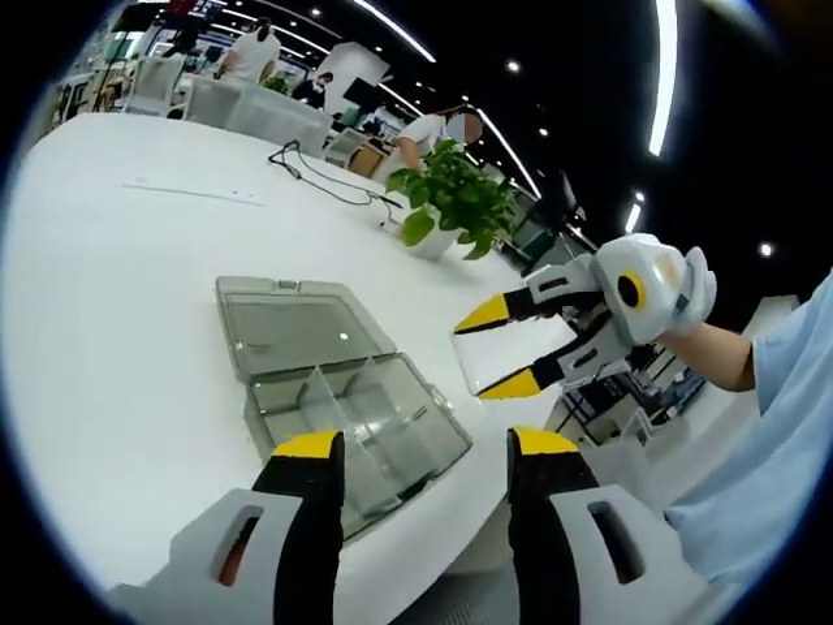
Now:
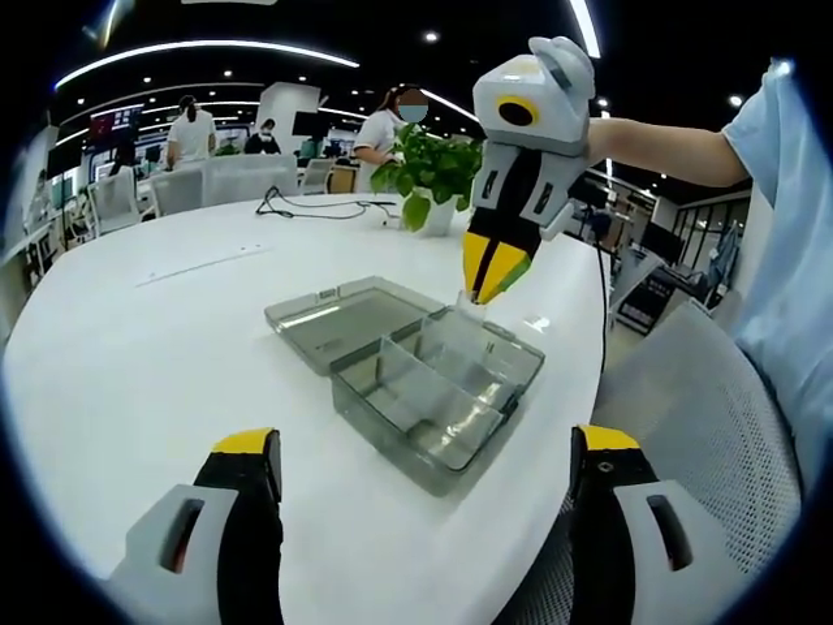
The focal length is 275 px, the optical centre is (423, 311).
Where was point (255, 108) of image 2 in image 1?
[323, 56]
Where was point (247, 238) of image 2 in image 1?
[247, 183]
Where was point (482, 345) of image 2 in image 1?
[414, 407]
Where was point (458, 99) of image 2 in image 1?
[510, 135]
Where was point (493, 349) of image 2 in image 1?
[423, 416]
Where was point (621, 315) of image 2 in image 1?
[567, 397]
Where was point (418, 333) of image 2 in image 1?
[357, 370]
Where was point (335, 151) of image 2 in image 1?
[373, 129]
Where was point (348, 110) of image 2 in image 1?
[404, 97]
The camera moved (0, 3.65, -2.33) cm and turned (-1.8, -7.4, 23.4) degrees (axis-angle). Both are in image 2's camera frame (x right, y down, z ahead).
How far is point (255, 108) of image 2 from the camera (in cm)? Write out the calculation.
Same point in image 1: (323, 56)
Lens distortion: too large to triangulate
Depth ≈ 359.5 cm
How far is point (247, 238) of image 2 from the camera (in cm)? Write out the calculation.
Same point in image 1: (247, 183)
Lens distortion: too large to triangulate
Depth ≈ 49.2 cm
